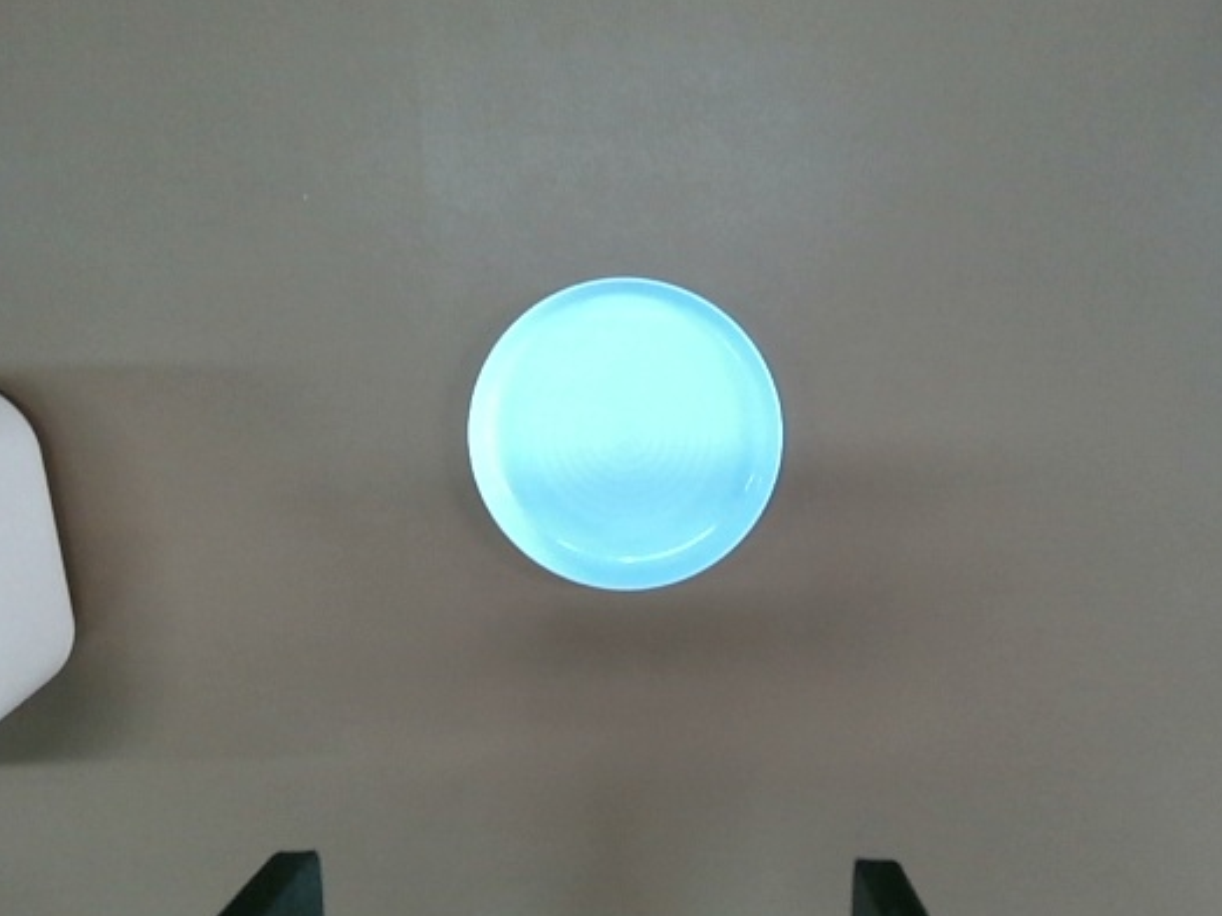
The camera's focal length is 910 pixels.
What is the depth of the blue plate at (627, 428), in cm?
54.3
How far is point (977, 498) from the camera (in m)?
0.56
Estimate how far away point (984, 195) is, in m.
0.51
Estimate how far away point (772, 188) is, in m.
0.51
